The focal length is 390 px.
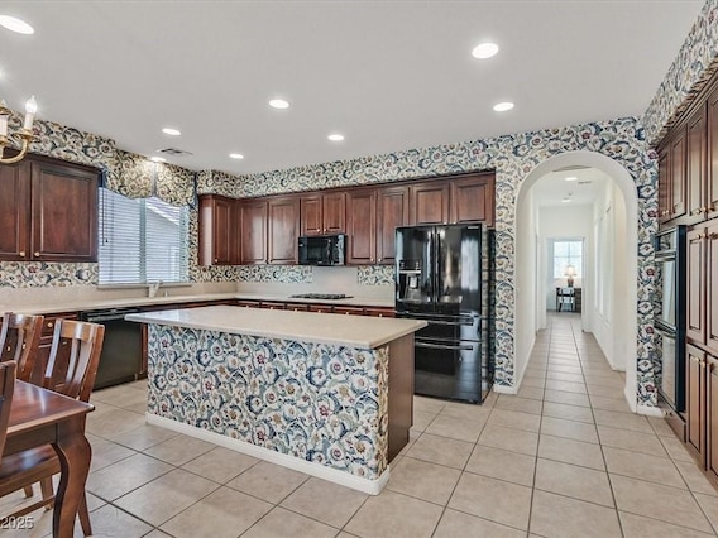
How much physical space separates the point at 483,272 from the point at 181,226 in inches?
167

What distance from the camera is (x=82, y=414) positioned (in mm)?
1613

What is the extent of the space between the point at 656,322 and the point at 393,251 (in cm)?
268

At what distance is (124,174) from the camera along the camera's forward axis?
4.79 meters

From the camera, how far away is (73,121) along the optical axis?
3887 millimetres

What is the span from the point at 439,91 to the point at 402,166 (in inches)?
64.5

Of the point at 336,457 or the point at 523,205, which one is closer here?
the point at 336,457

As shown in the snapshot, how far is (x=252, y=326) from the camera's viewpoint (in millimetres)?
2636

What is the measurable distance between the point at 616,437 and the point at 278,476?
258 centimetres

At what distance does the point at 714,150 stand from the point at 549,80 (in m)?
1.14

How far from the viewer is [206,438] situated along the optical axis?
2.99 meters

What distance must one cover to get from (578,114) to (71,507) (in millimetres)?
4345

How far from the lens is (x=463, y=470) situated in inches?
100

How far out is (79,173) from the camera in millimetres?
4306

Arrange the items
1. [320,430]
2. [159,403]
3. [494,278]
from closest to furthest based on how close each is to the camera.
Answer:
1. [320,430]
2. [159,403]
3. [494,278]

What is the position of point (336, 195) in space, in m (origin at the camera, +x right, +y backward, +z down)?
(-0.29, -5.25, -0.99)

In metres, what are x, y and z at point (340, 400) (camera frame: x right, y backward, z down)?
(-0.11, -2.42, 0.81)

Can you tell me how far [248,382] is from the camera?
2790 mm

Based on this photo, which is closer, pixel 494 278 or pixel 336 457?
pixel 336 457

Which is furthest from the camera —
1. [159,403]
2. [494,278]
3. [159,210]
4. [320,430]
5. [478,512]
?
[159,210]

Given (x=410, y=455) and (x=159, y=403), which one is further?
(x=159, y=403)

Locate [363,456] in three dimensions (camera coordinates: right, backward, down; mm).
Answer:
(28, -2348, 1119)

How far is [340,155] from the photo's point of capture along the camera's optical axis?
4.93m
